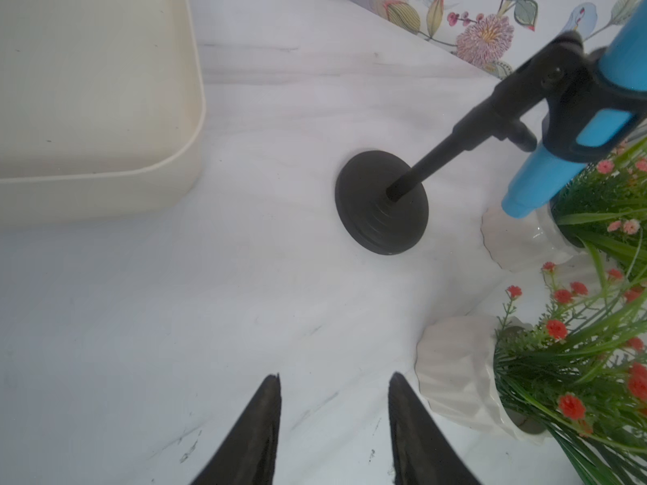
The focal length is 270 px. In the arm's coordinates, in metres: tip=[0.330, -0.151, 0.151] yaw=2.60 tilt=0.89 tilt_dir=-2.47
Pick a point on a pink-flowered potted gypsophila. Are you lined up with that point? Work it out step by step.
Pink-flowered potted gypsophila: pixel (578, 378)
Going straight down, the gripper lands at: (267, 363)
Error right in the image ~ 0.161 m
Error up in the image ~ -0.004 m
Image right, in the arm's axes = (cos(yaw), sin(yaw)) = (cos(2.60), sin(2.60)) = (-0.857, 0.516)
Image up, in the arm's axes = (-sin(yaw), cos(yaw)) = (-0.516, -0.857)
Move = error right * image right + error up * image up = 0.161 * (-0.857, 0.516) + (-0.004) * (-0.516, -0.857) = (-0.136, 0.087) m
Goal = tip + move = (0.330, -0.151) + (-0.136, 0.087) = (0.194, -0.064) m
Distance to move = sqrt((-0.136)**2 + 0.087**2) = 0.161 m
Lined up (within 0.02 m)? 0.161 >= 0.02, so no
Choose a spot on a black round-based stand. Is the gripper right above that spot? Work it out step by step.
Black round-based stand: pixel (387, 224)
Going straight down, the gripper lands at: (267, 363)
Error right in the image ~ 0.108 m
Error up in the image ~ 0.121 m
Image right, in the arm's axes = (cos(yaw), sin(yaw)) = (cos(2.60), sin(2.60)) = (-0.857, 0.516)
Image up, in the arm's axes = (-sin(yaw), cos(yaw)) = (-0.516, -0.857)
Move = error right * image right + error up * image up = 0.108 * (-0.857, 0.516) + 0.121 * (-0.516, -0.857) = (-0.155, -0.048) m
Goal = tip + move = (0.330, -0.151) + (-0.155, -0.048) = (0.175, -0.199) m
Distance to move = sqrt((-0.155)**2 + (-0.048)**2) = 0.162 m
Lined up (within 0.02 m)? 0.162 >= 0.02, so no
